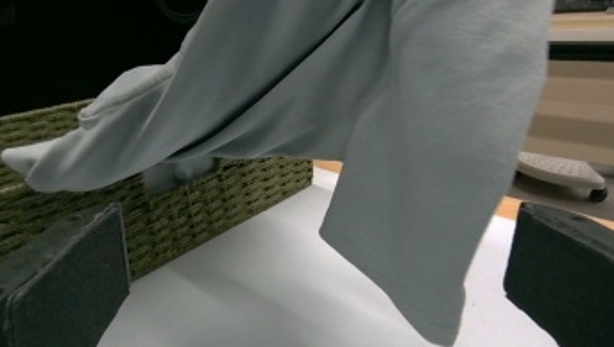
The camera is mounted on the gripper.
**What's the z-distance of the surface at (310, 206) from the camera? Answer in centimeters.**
About 46.1 centimeters.

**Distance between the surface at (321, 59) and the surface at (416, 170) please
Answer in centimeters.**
About 8.5 centimeters.

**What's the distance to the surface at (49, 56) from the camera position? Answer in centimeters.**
About 104.1 centimeters.

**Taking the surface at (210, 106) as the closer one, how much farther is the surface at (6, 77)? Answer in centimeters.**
About 73.9 centimeters.

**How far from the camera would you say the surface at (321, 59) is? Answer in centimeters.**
About 21.4 centimeters.

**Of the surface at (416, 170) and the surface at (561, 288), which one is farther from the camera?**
The surface at (416, 170).

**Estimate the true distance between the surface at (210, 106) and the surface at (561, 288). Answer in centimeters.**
About 18.8 centimeters.

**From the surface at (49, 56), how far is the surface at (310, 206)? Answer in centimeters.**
About 99.4 centimeters.

